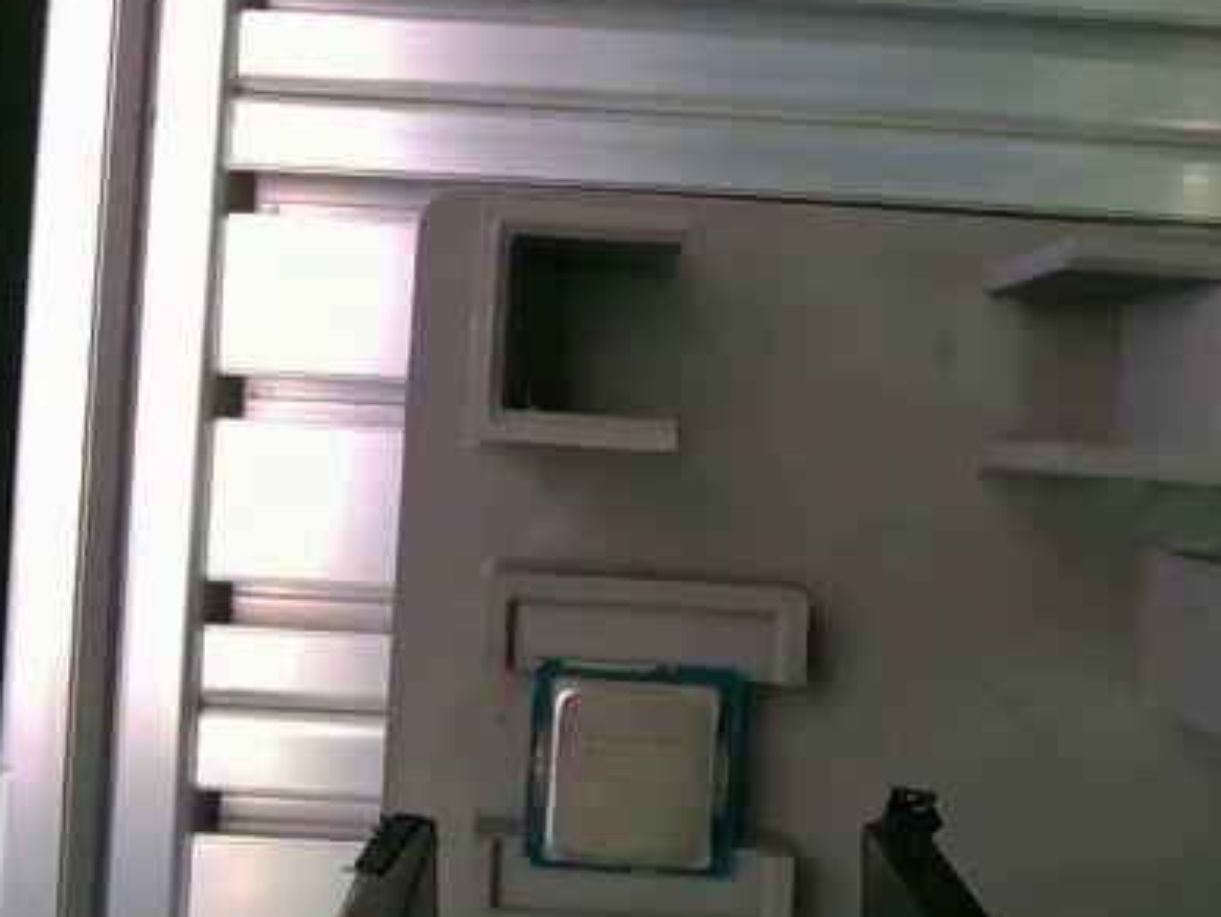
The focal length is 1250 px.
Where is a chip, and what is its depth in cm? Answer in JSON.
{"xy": [632, 739], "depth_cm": 21.9}
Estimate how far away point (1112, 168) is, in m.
0.245
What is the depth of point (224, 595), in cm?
24.3
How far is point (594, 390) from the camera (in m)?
0.235
